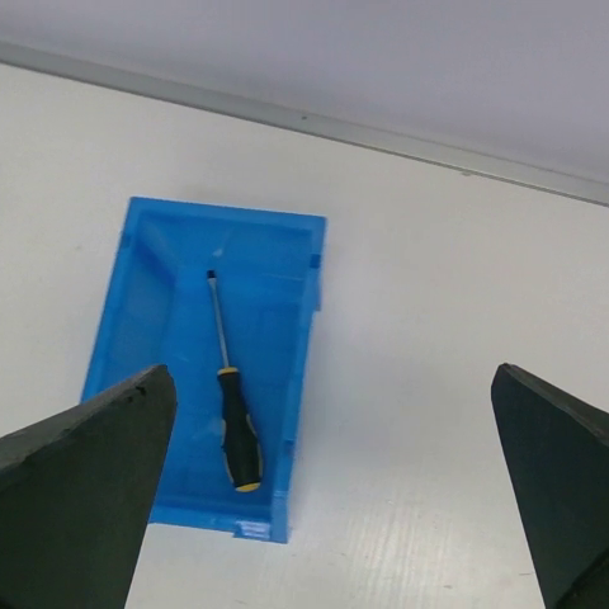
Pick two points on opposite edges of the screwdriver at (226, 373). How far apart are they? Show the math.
Actual size ~ 19.4 cm
Opposite edges: (208, 279), (250, 490)
Apparent size = sqrt((250 - 208)**2 + (490 - 279)**2) = 215 px
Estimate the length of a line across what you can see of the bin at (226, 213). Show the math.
Actual size ~ 24.0 cm
Opposite edges: (177, 524), (220, 207)
Apparent size = sqrt((220 - 177)**2 + (524 - 207)**2) = 320 px
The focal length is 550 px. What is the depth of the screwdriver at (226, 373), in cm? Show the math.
Depth = focal length * actual size / apparent size = 550 * 19.4 / 215 = 49.6 cm
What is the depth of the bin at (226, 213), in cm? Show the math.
Depth = focal length * actual size / apparent size = 550 * 24.0 / 320 = 41.2 cm
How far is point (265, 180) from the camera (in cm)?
54.7
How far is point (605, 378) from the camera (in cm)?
49.6
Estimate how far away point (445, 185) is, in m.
0.55
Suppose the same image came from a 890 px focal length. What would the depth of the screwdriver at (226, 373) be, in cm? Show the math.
Depth = focal length * actual size / apparent size = 890 * 19.4 / 215 = 80.3 cm
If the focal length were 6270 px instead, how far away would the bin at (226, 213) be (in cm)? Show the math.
Depth = focal length * actual size / apparent size = 6270 * 24.0 / 320 = 470.2 cm
